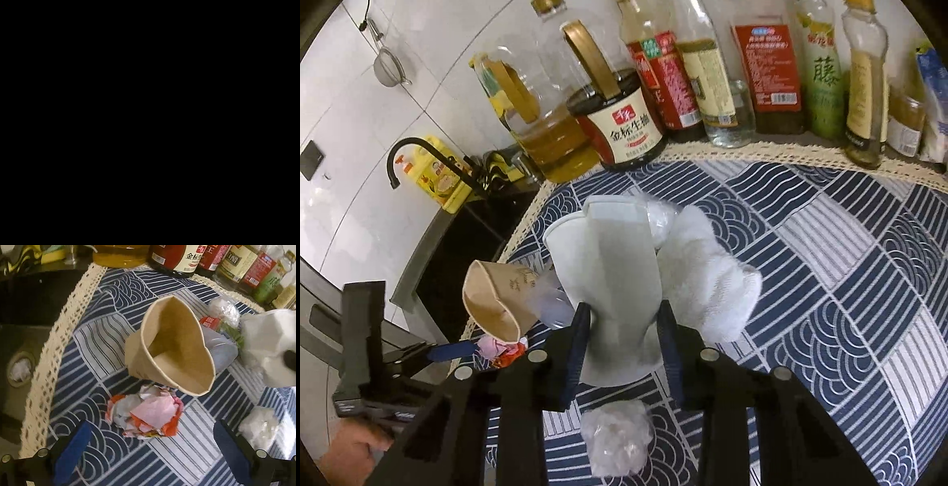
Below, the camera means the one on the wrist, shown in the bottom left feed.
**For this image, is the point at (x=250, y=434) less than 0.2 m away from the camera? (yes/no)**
yes

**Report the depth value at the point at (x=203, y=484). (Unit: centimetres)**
Roughly 12.3 cm.

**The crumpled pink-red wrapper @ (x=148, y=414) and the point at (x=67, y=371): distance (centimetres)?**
That's roughly 9.8 cm.

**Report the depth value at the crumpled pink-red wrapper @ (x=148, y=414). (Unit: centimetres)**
It's 10.7 cm away.

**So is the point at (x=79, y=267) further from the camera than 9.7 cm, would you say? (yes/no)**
yes

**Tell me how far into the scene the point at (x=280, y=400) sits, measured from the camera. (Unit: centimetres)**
Around 19.8 cm.

